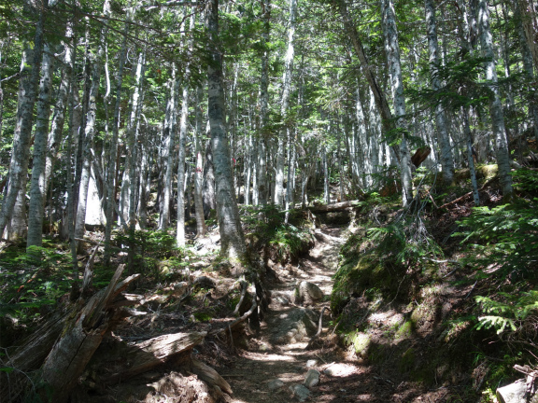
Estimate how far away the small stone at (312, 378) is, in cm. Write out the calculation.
Endpoints: (311, 368), (311, 388)
Physical size ≈ 31.9 cm
Size in pixels = 388 - 368 = 20 px
Focal length ≈ 330 px
Depth = focal length · physical size / size in pixels = 330 · 31.9 / 20 = 526.4 cm
